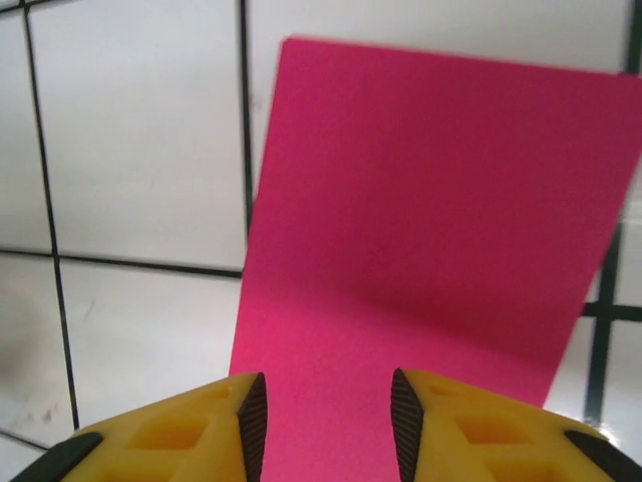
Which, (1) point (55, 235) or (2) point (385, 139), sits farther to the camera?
(1) point (55, 235)

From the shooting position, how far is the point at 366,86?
0.109m

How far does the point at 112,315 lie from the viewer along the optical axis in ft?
0.535

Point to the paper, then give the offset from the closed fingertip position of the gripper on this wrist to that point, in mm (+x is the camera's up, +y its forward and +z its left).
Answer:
(431, 191), offset (49, 14, -28)

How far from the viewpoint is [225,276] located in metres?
0.138

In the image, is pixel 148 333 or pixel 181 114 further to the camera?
pixel 148 333

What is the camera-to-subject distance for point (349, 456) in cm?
13.0

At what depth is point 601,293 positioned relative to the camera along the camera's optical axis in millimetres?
96

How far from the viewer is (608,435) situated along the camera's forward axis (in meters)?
0.100

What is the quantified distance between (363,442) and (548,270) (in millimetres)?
77

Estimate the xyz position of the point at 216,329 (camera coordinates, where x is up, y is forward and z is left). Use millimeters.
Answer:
(-31, 143, 38)

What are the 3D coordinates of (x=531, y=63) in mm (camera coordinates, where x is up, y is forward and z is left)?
(43, 94, -50)

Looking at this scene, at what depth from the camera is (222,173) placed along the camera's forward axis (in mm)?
132

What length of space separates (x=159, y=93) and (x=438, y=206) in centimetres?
10.1

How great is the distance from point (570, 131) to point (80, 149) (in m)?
0.166

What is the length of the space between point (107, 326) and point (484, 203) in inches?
6.02

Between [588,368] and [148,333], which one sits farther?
[148,333]

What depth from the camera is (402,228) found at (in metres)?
0.112
